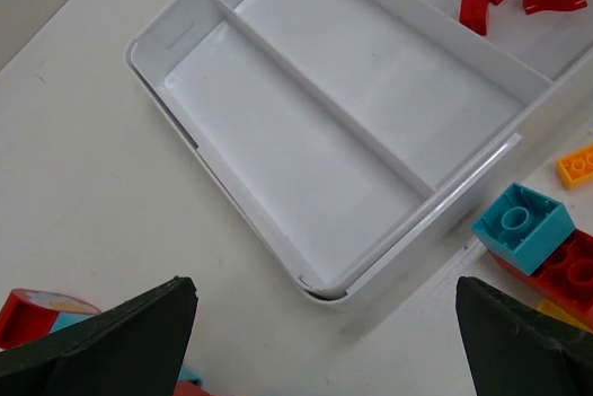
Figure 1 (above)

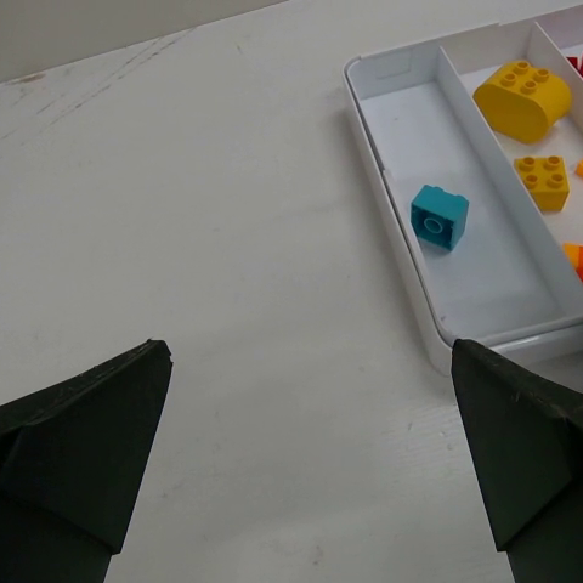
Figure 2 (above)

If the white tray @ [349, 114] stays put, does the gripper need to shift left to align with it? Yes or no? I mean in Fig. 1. No.
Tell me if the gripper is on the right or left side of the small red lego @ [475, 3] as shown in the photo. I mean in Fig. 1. Left.
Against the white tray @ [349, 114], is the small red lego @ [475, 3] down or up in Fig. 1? Up.
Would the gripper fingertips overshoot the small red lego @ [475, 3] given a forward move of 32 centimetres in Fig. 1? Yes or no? Yes.
